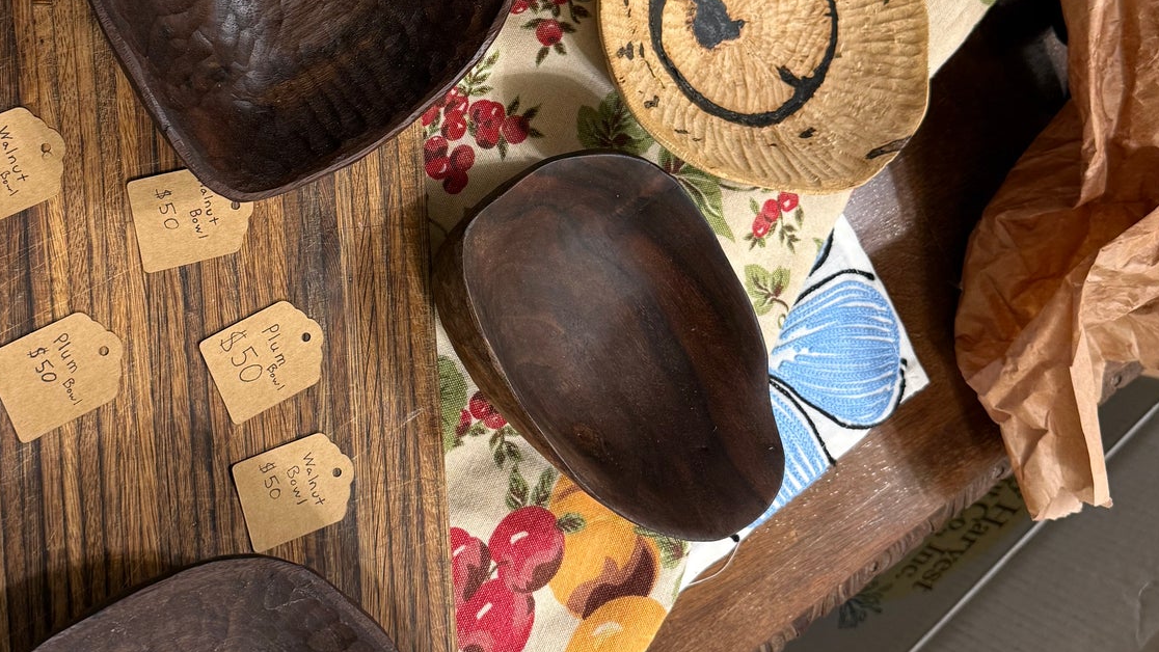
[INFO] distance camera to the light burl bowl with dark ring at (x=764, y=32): 699 mm.
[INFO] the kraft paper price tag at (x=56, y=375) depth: 599 mm.
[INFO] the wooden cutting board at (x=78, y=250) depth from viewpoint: 606 mm.
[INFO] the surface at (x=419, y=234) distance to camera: 649 mm.
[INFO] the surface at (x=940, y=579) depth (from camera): 838 mm.
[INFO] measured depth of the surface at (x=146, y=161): 615 mm.
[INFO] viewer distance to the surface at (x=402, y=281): 644 mm.
